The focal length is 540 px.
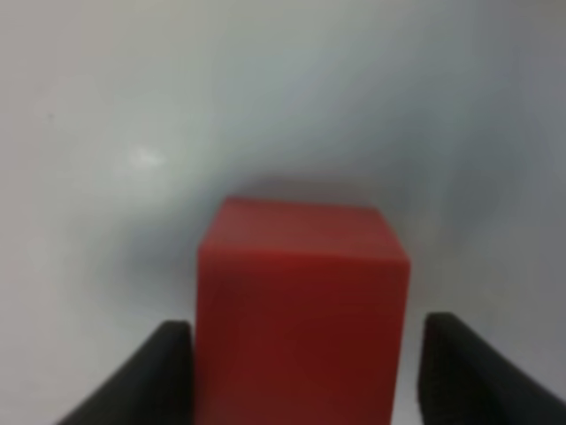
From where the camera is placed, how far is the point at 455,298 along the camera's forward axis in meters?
0.137

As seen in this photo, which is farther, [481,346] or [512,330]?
[512,330]

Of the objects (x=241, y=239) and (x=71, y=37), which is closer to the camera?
(x=241, y=239)

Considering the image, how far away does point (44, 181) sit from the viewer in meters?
0.131

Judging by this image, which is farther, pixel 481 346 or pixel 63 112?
pixel 63 112

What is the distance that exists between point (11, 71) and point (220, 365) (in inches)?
3.29

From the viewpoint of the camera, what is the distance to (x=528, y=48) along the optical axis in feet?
0.403

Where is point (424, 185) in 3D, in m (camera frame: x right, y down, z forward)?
(0.034, -0.007, 0.130)

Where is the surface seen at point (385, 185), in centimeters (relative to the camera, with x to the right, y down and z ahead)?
(2.4, -0.7, 13.0)

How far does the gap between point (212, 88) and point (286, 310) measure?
57 millimetres

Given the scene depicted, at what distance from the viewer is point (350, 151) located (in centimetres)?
12.9

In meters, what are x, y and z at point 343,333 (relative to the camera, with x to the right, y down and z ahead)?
(0.011, 0.022, 0.099)

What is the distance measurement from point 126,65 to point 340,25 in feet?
0.163

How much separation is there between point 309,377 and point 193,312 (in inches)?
1.87

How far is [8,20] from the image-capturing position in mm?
123

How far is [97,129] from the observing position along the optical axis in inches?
5.06

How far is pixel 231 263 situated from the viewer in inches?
3.78

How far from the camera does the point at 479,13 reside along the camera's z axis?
0.398ft

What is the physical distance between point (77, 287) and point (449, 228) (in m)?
0.094

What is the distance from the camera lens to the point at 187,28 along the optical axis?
12.3 cm

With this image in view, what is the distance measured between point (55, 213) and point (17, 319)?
0.100ft
